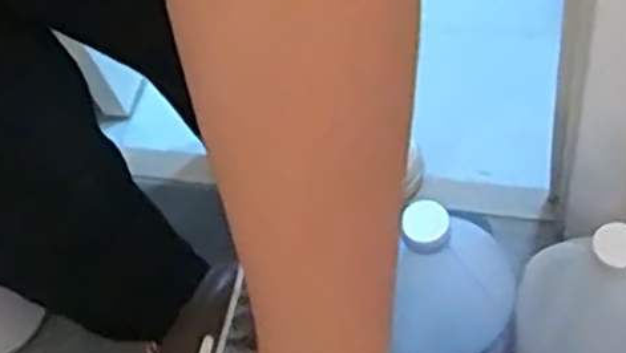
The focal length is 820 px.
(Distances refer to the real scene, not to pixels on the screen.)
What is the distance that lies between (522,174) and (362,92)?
710mm

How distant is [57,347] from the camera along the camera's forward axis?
98.4 cm

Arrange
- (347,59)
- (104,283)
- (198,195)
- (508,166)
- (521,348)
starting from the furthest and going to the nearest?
(198,195) > (508,166) > (521,348) > (104,283) > (347,59)

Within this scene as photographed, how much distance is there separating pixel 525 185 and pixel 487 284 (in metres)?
0.257

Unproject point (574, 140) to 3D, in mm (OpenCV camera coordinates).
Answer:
(252, -35, 776)

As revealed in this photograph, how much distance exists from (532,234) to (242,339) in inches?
25.89

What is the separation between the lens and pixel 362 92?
24.2 cm

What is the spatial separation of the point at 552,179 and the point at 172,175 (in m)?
0.485

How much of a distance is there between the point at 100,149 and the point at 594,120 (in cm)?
43.1

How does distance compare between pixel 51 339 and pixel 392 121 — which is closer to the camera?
pixel 392 121

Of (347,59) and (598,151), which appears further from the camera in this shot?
(598,151)

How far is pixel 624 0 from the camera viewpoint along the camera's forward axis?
2.028ft

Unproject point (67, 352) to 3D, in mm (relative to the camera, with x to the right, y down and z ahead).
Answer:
(-291, 209, 977)

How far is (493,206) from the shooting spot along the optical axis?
945mm

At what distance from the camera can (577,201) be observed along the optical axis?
2.730 ft

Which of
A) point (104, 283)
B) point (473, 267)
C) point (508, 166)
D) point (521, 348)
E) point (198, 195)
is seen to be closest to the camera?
point (104, 283)

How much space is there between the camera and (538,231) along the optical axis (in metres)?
0.955

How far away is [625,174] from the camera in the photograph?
777mm

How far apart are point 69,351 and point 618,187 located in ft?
2.121

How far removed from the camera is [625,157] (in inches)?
29.91

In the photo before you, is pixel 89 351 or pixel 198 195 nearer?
pixel 89 351

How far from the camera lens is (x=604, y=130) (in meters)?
0.739

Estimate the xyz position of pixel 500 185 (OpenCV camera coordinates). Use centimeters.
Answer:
(21.6, 1.0, 93.1)
